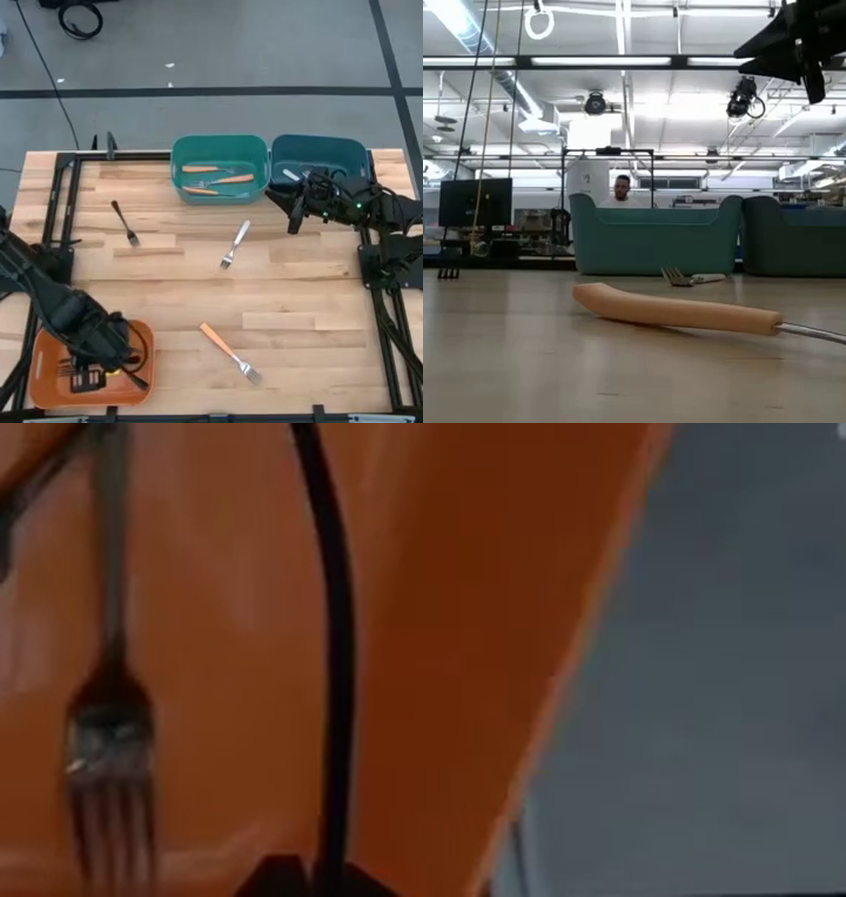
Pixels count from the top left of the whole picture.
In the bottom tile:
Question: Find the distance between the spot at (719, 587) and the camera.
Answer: 60.3 in

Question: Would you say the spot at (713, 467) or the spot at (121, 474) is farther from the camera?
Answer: The spot at (713, 467)

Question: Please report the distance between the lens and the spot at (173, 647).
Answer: 10.2 in

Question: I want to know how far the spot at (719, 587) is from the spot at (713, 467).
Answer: 7.7 in

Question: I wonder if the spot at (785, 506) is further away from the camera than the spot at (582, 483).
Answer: Yep

